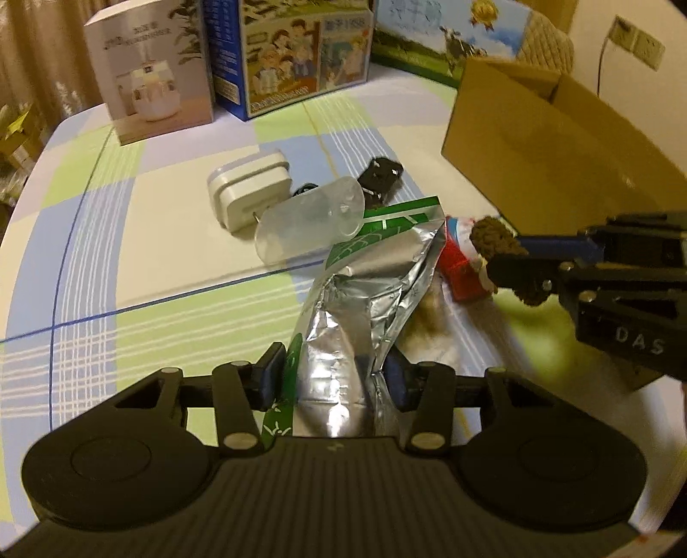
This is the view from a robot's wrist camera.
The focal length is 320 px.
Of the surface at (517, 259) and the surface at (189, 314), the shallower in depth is the surface at (517, 259).
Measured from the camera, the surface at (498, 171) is 10.8 in away.
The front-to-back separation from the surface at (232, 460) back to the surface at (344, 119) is 12.5 in.
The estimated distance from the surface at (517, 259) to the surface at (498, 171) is 7.0 in.
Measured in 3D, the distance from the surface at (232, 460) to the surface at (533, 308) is 10.2 in.
